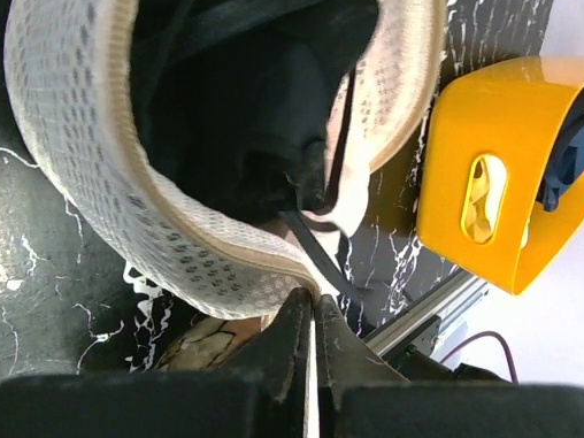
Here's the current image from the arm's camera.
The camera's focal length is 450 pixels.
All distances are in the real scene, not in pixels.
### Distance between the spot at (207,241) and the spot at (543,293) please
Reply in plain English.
The straight-line distance between the spot at (207,241) and the spot at (543,293) is 75.0 cm.

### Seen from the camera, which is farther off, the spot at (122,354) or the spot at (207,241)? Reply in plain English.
Seen from the camera, of the spot at (122,354) and the spot at (207,241) the further one is the spot at (122,354).

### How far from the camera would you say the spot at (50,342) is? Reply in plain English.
The spot at (50,342) is at a depth of 22.5 cm.

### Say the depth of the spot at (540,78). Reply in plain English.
The distance between the lens and the spot at (540,78) is 37.0 cm.

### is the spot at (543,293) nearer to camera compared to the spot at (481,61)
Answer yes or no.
no

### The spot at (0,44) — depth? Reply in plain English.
The scene depth at the spot at (0,44) is 17.4 cm.

